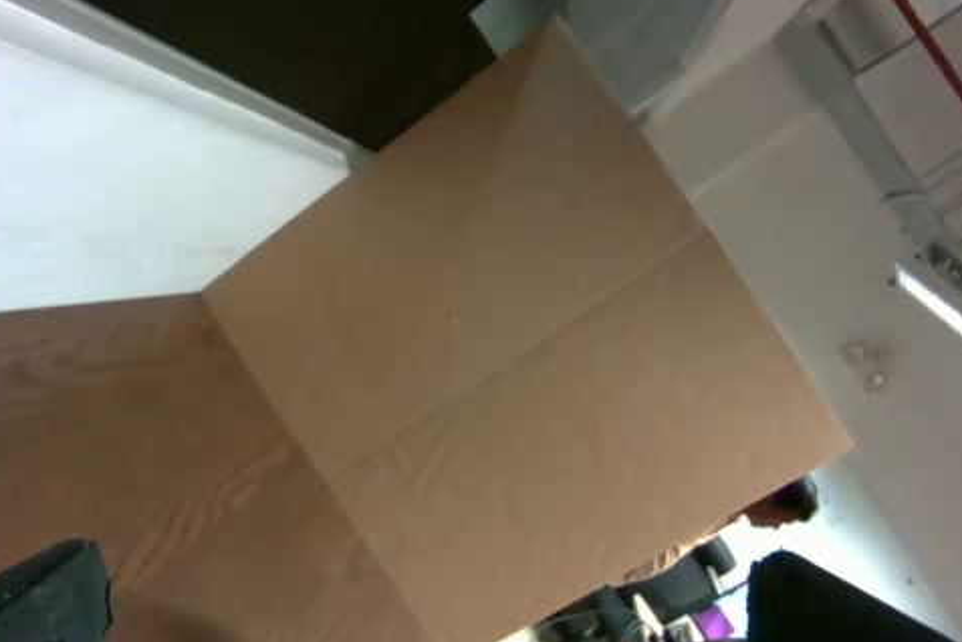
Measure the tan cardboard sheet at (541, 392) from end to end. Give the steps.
True span ≈ 80.6 cm
Endpoints: (380, 156), (652, 555)
Span in the image = √((652 − 380)² + (555 − 156)²) = 483 px
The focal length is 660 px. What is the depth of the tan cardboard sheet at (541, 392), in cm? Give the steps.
Depth = focal length × true span / span in the image = 660 × 80.6 / 483 = 110.1 cm
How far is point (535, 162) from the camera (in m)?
1.043
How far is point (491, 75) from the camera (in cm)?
103.6
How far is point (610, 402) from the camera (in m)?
1.076
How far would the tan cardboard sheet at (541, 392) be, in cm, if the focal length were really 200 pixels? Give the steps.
Depth = focal length × true span / span in the image = 200 × 80.6 / 483 = 33.4 cm
